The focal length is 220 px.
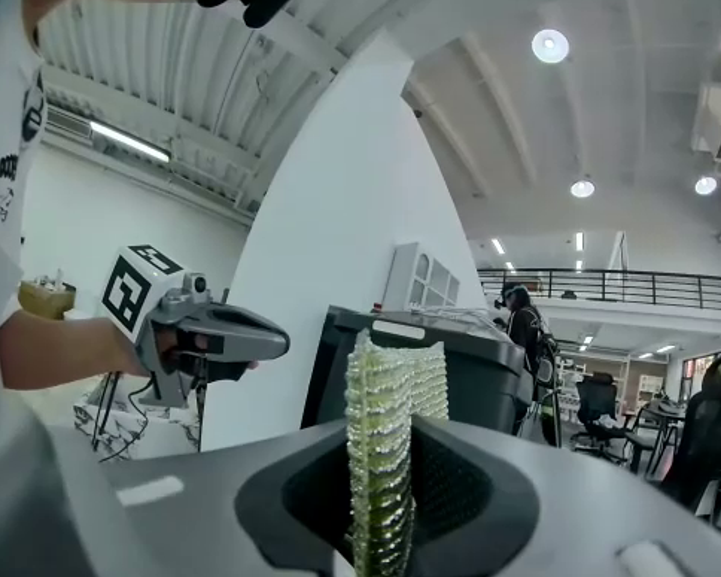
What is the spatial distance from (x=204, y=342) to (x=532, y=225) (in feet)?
21.44

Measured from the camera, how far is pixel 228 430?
17.75 inches

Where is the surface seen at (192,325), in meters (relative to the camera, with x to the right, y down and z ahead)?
(-0.117, 0.024, 0.140)

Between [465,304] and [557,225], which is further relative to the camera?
[557,225]

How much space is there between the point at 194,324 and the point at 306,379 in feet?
1.63

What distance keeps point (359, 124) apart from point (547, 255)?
6.11 meters

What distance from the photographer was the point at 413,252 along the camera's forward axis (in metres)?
1.95

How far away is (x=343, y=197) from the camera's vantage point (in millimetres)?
663

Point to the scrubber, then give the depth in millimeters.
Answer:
(383, 477), 69 millimeters

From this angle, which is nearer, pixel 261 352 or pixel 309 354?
pixel 261 352

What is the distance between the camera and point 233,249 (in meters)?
3.45

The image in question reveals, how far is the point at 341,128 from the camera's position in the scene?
653 mm

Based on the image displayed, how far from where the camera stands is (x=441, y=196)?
8.573 ft

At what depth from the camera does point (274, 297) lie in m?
0.55

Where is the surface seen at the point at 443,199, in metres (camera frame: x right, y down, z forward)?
(1.024, -1.154, 2.642)

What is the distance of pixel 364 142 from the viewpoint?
0.71 meters

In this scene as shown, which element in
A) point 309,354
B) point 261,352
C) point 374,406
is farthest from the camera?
point 309,354

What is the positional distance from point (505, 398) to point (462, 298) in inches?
103.17
